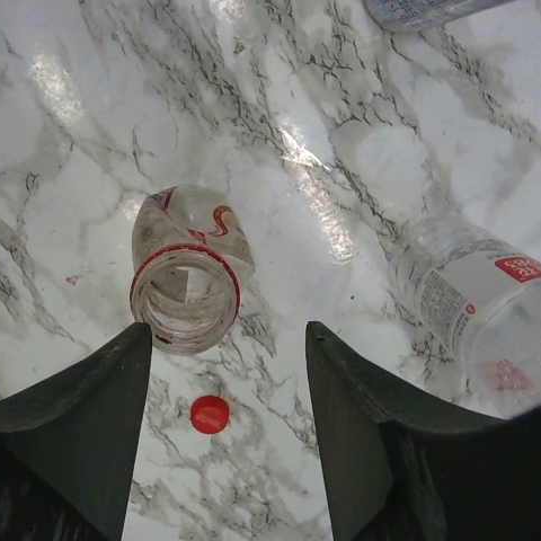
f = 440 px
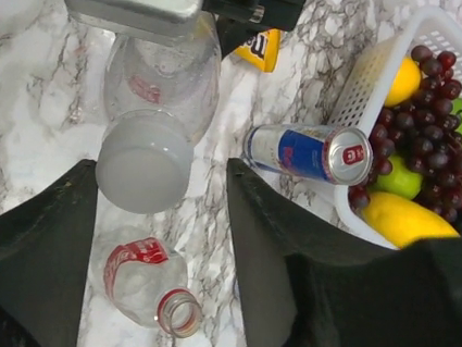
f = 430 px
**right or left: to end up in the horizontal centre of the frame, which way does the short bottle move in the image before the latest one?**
Left

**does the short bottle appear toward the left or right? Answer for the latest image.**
Left

